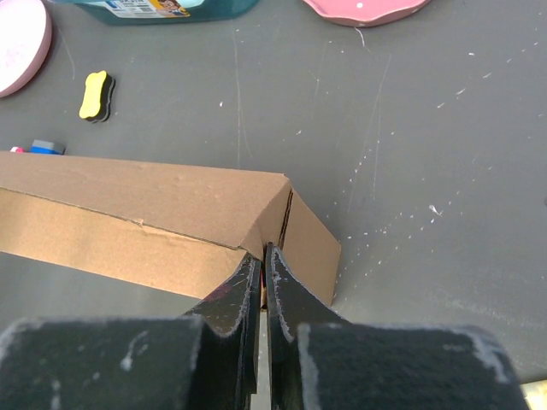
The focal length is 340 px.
the surface at [453, 97] camera distance: 33 cm
depth reading for the surface at [202, 198]: 17 cm
which nearer the surface at [171, 55] or the surface at [413, 46]: the surface at [413, 46]
farther from camera (the surface at [322, 30] vs the surface at [513, 38]): the surface at [322, 30]
